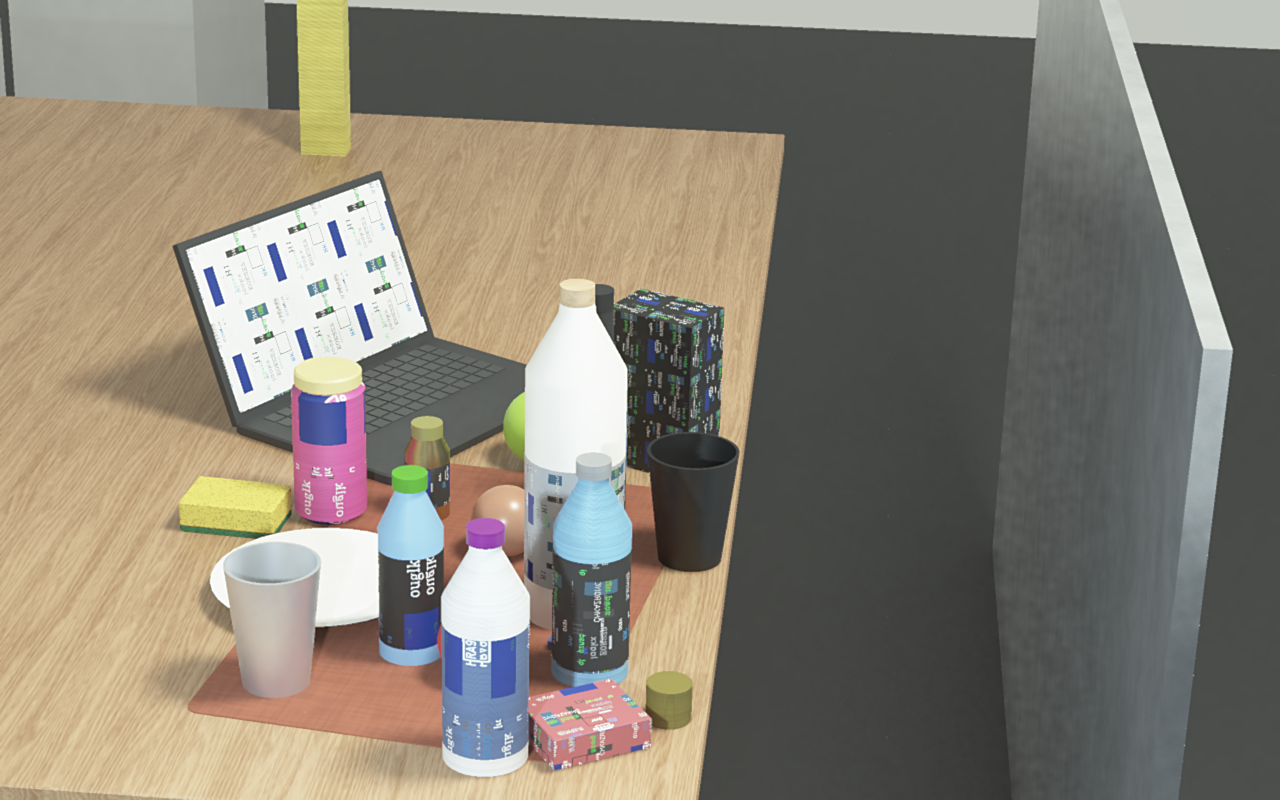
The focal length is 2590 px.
More than 5 metres between the camera and pixel <492, 422>?
no

Check which of the bottle at <432, 458> and the box at <586, 724> is farther from the camera.
the bottle

depth of the cup at <273, 614>
2.13 metres

How far from the camera would you say the cylinder at <669, 699> is?
2.13 metres

Of the two, pixel <378, 530> and pixel <738, 544>, which is closest to the camera?
pixel <378, 530>

